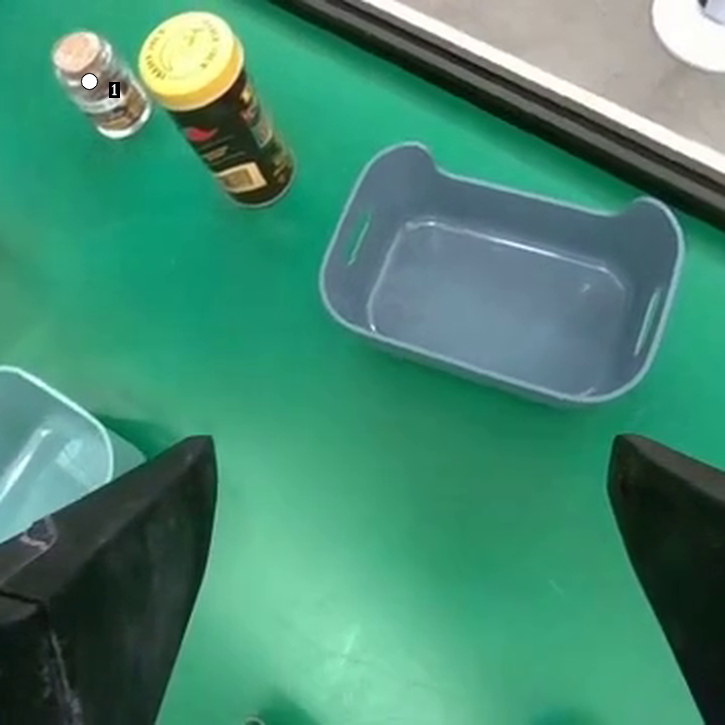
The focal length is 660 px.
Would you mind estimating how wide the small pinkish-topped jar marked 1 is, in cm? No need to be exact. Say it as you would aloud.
four centimetres
